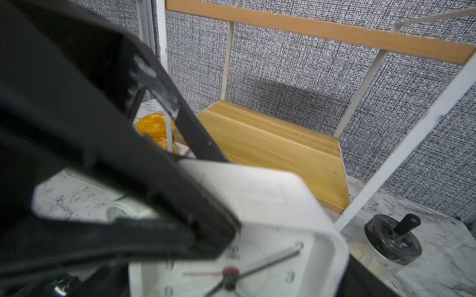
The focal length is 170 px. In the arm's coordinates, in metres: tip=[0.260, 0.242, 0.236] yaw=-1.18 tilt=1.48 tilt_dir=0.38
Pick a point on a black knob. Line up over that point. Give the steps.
Black knob: at (410, 222)
Where the gripper would land: (221, 293)
Offset right in the image ~ 0.270 m
Offset up in the image ~ 0.097 m
Image right, in the arm's axes = (cos(yaw), sin(yaw)) = (cos(-1.18), sin(-1.18)) = (0.381, -0.925)
Image up, in the arm's axes = (-sin(yaw), cos(yaw)) = (0.925, 0.381)
Move = offset right * image right + offset up * image up = 0.270 * (0.381, -0.925) + 0.097 * (0.925, 0.381) = (0.193, -0.213) m
Target = tip + move = (0.260, 0.242) + (0.193, -0.213) = (0.453, 0.029) m
Length of the move = sqrt(0.193**2 + (-0.213)**2) = 0.287 m
Lined up already (within 0.02 m)? 0.287 >= 0.02, so no
